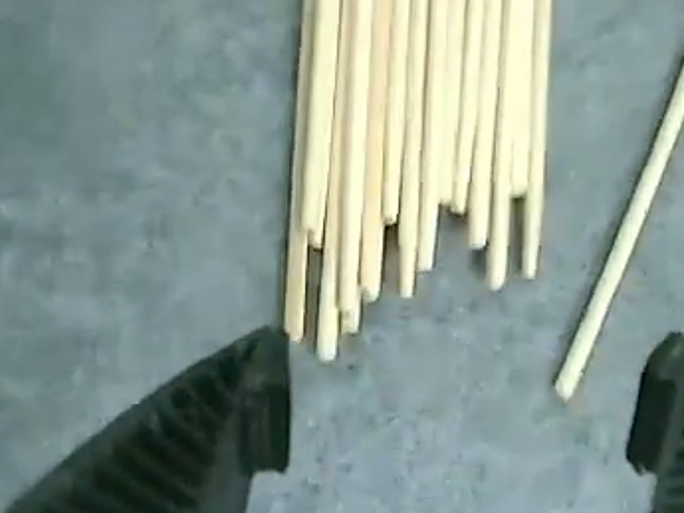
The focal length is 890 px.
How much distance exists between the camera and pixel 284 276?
26.5cm

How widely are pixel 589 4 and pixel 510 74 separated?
0.126 feet

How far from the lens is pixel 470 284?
274 millimetres

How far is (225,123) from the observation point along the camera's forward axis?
26.1 cm

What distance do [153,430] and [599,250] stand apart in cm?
20.3

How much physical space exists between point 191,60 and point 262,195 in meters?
0.045

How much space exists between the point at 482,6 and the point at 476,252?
0.076 m

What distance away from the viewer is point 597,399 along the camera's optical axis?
27.8cm

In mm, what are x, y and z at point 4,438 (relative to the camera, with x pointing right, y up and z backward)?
(-92, -49, -251)

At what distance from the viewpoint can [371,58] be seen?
0.267 meters

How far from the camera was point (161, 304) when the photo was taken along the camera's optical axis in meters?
0.258

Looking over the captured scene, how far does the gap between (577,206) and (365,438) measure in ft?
0.317

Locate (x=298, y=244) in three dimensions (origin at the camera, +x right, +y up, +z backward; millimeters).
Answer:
(-13, 4, -262)

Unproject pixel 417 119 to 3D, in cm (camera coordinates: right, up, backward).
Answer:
(2.3, 4.1, -26.7)

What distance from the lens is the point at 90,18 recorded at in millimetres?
255

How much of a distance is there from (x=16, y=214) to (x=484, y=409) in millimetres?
147

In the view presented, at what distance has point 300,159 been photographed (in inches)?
10.37

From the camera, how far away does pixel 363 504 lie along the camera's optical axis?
0.267 metres
